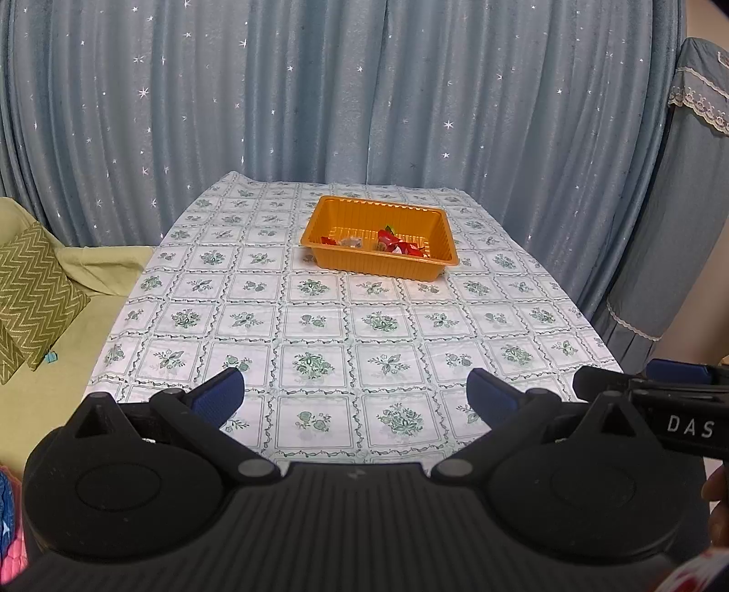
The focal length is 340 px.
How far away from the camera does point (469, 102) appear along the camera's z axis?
2.941ft

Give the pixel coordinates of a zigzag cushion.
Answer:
[37, 292]

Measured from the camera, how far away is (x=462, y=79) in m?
0.858

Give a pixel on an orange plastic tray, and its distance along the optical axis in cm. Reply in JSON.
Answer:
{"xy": [346, 214], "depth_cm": 73.1}

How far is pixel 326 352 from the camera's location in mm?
456

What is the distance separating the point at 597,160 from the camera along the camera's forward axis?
42.58 inches

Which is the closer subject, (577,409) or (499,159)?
(577,409)

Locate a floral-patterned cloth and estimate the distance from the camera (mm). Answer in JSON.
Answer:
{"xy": [319, 319], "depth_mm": 511}

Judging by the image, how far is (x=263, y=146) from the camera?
964mm

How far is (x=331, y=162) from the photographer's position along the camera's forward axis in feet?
3.248

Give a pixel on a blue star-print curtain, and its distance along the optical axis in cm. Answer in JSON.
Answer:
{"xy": [365, 91], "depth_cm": 86.2}

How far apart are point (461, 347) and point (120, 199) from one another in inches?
46.81

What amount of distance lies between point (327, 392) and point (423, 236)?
45.2 cm

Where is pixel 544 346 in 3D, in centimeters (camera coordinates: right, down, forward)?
(30.8, 9.4, 48.6)

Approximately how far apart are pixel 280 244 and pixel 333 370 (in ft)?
1.111

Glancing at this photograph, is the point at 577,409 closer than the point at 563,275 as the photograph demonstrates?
Yes

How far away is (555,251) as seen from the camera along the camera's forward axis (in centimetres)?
136.7

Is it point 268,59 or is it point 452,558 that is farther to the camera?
point 268,59

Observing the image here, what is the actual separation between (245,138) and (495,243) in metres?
0.778

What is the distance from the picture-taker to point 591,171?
112.3 centimetres

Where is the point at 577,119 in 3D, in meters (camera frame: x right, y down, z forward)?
(0.840, -0.635, 0.964)
